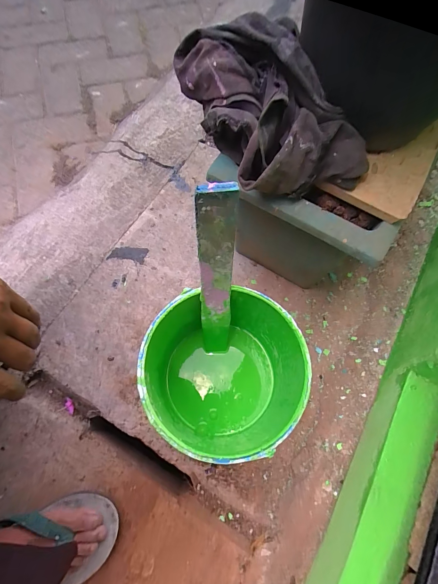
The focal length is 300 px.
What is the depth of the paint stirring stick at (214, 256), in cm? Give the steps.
Opposite edges: (216, 182), (216, 352)
Actual size: about 19.9 cm
Size in pixels = 352 - 182 = 170 px
Depth = focal length * actual size / size in pixels = 300 * 19.9 / 170 = 35.1 cm
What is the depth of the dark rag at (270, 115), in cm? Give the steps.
Opposite edges: (246, 13), (349, 190)
Actual size: about 22.1 cm
Size in pixels = sqrt((349 - 246)^2 + (190 - 13)^2) = 205 px
Depth = focal length * actual size / size in pixels = 300 * 22.1 / 205 = 32.3 cm
